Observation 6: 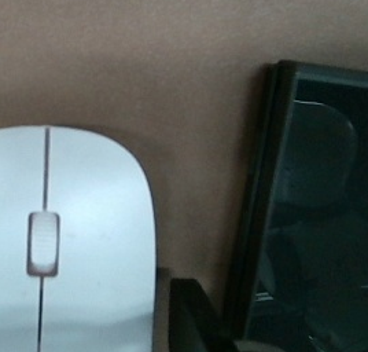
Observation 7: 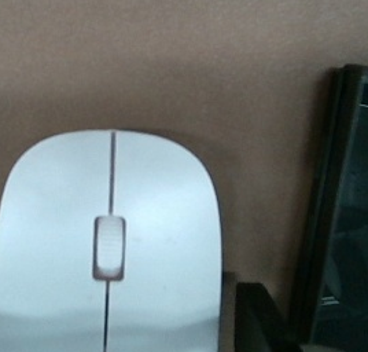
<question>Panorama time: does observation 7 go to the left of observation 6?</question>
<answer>yes</answer>
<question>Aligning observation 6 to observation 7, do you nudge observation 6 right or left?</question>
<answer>right</answer>
